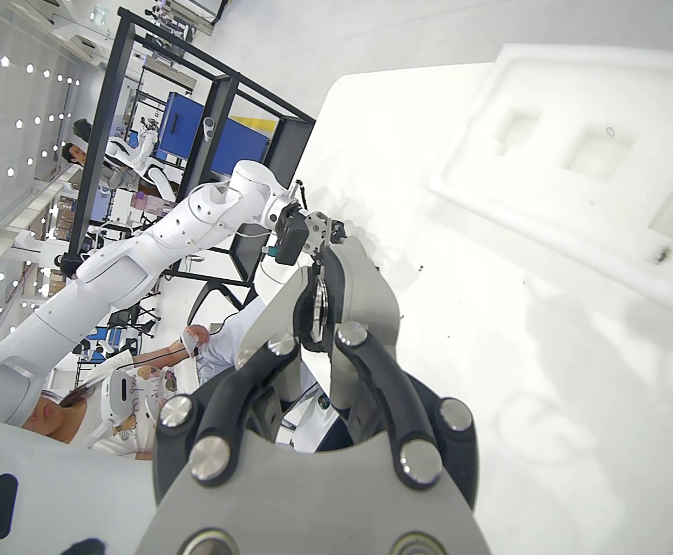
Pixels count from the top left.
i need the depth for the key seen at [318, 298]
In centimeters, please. Close to 11.6cm.
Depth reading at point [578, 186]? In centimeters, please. Around 27.0cm.
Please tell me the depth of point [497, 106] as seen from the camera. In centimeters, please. 33.7cm.
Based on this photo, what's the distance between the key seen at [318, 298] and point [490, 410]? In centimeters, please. Roughly 32.1cm in a straight line.
